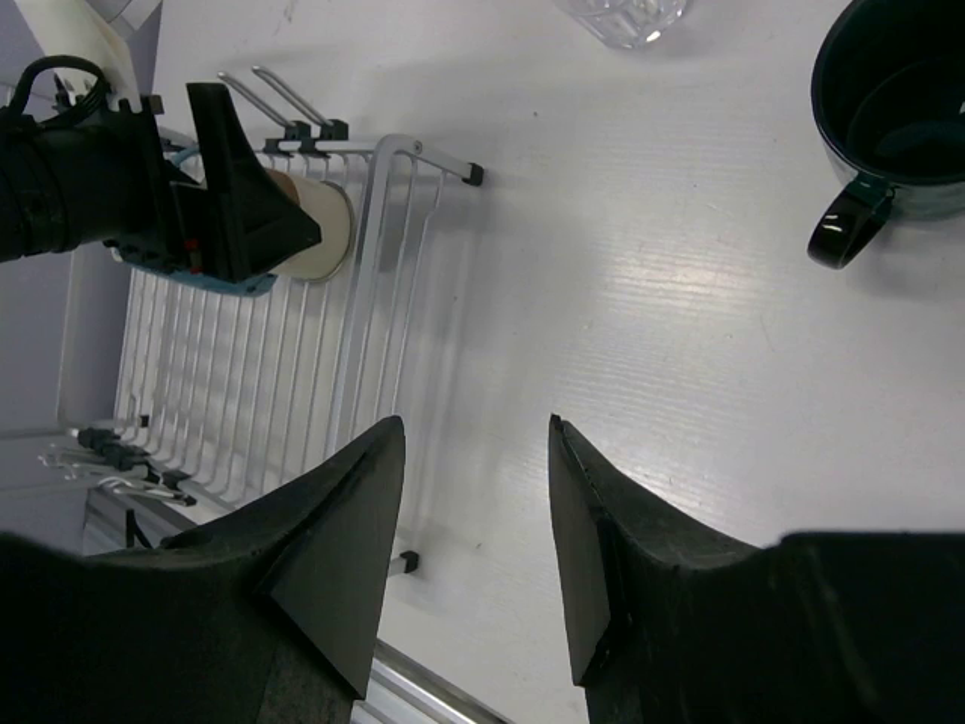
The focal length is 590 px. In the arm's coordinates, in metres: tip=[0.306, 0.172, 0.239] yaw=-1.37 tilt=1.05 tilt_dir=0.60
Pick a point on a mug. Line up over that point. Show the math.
Mug: at (890, 71)
Spot straight below the gripper: (715, 407)
Gap right in the image ≈ 0.089 m
Gap up in the image ≈ 0.162 m
Image right, in the arm's axes = (cos(yaw), sin(yaw)) = (cos(-1.37), sin(-1.37)) = (0.199, -0.980)
Image up, in the arm's axes = (-sin(yaw), cos(yaw)) = (0.980, 0.199)
Move = gap right * image right + gap up * image up = 0.089 * (0.199, -0.980) + 0.162 * (0.980, 0.199) = (0.176, -0.055) m
New position = tip + move = (0.306, 0.172) + (0.176, -0.055) = (0.482, 0.117) m
Distance to move = sqrt(0.176^2 + (-0.055)^2) = 0.184 m
Lined up to begin with (within 0.02 m)? 0.184 >= 0.02, so no
